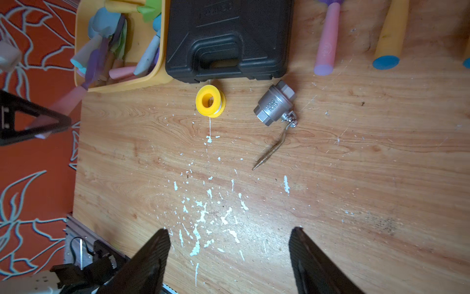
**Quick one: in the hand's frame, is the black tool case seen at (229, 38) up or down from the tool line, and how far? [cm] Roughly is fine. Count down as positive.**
-11

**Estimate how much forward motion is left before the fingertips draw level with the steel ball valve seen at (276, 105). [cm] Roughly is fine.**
19

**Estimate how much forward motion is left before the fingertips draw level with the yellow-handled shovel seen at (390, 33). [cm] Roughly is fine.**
18

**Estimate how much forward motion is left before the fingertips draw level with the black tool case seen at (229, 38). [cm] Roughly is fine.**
25

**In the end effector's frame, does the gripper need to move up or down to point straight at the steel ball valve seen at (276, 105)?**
up

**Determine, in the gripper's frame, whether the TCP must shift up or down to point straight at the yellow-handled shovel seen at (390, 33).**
up

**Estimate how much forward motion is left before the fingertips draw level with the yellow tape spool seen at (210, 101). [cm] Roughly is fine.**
29

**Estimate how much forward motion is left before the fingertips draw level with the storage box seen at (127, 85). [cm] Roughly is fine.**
34

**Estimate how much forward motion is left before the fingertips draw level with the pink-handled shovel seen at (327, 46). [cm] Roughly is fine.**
21

